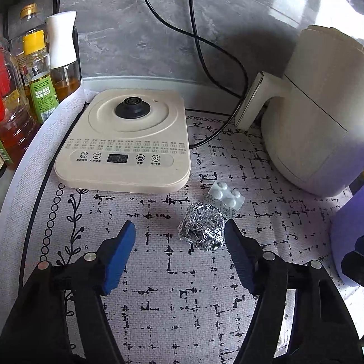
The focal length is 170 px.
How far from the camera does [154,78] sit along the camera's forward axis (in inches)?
11.53

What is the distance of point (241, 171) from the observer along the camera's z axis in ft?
0.804

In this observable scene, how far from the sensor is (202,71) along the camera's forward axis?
0.288 m

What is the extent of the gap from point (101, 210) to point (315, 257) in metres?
0.297

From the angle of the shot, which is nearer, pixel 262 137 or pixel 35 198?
pixel 35 198

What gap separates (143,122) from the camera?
0.234m

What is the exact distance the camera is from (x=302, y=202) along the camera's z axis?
0.232m

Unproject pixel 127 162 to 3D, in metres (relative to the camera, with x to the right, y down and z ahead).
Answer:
(-0.062, -0.022, 0.188)

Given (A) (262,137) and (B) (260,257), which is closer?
(B) (260,257)

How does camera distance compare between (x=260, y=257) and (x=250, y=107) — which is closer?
(x=260, y=257)

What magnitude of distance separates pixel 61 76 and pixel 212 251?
1.132ft

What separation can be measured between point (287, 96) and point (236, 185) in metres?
0.165

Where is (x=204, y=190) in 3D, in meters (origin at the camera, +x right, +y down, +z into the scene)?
(0.028, 0.010, 0.216)

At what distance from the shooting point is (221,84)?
1.005 feet

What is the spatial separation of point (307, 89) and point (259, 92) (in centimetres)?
7.7

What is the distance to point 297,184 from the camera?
23.3 cm

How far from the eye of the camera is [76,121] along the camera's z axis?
0.849 ft
